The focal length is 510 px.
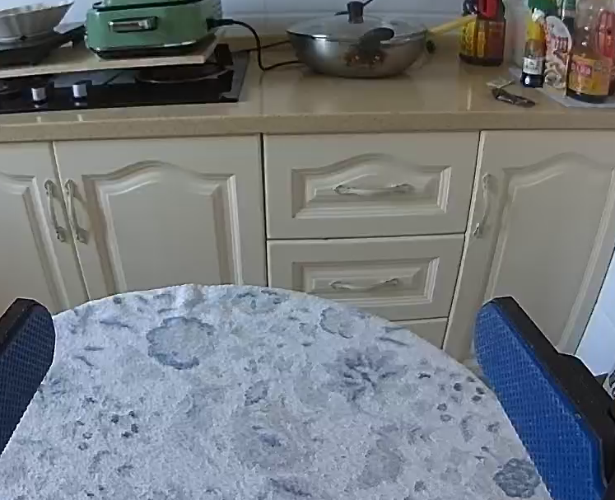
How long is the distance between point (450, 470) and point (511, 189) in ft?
2.32

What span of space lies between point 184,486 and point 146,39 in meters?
0.79

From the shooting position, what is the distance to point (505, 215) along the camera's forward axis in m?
0.99

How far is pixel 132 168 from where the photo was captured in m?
0.89

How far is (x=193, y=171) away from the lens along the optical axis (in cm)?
90.4

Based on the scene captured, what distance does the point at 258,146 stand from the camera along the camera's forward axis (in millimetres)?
882

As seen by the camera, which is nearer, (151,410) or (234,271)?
(151,410)

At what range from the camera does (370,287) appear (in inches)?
42.12

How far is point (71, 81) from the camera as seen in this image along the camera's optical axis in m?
0.98

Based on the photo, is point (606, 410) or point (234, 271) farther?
point (234, 271)

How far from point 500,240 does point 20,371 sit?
1042 millimetres

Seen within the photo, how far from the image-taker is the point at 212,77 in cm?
104.3

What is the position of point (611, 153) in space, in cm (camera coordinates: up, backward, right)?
(17.0, -92.4, 64.6)

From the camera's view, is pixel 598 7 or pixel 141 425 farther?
pixel 598 7

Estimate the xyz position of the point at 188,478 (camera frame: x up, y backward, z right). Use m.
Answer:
(-0.187, -0.373, -0.089)

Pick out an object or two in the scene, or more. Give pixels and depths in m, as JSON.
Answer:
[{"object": "lidded wok", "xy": [359, 43], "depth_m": 0.929}, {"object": "kitchen counter", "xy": [355, 109], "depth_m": 0.878}, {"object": "green cooker", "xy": [153, 18], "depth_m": 0.831}, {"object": "gas hob", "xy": [91, 92], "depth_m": 0.958}]

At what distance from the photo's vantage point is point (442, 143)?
894mm

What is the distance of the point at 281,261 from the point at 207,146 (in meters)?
0.28
